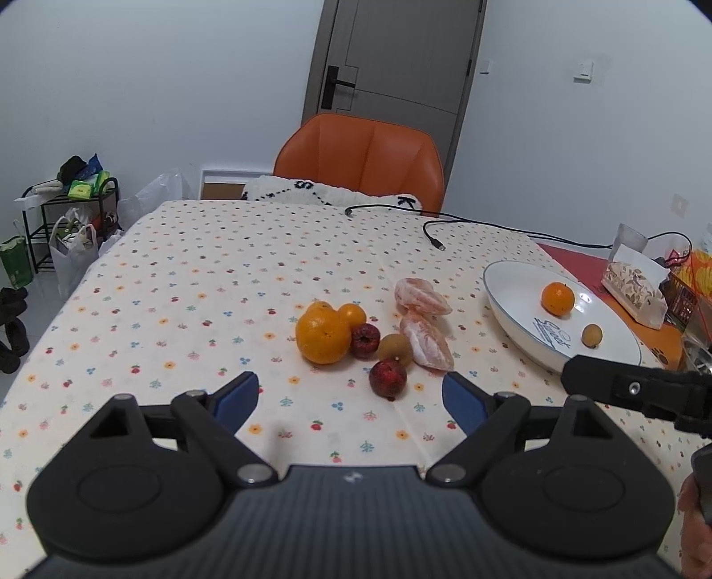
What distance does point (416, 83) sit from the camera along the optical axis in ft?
4.884

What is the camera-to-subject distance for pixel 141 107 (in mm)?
1235

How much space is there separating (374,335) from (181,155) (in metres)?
1.694

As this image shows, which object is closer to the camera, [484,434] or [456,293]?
[484,434]

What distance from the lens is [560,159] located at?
1.013 meters

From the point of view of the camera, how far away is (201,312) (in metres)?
0.257

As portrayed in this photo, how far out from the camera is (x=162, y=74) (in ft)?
3.855

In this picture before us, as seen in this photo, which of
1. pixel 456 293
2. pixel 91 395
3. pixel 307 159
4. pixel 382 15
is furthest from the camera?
pixel 382 15

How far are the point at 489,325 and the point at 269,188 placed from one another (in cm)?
68.7

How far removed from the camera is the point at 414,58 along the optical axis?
140.2cm

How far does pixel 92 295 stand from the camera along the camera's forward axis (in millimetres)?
241

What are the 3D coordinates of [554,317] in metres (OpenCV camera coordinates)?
(0.243, 0.024, 0.347)

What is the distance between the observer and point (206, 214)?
44.1 cm

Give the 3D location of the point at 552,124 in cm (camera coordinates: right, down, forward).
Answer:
(80.4, -69.8, 102.1)

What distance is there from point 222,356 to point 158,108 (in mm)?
1712

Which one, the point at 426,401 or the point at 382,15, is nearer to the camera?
the point at 426,401

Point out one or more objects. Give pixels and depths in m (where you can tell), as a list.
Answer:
- white plate [512, 294]: 0.357 m
- orange chair [361, 161]: 0.916 m
- tissue pack [634, 287]: 0.423 m
- black cable [434, 239]
- brown longan [395, 350]: 0.231 m

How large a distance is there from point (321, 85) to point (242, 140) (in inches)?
19.42
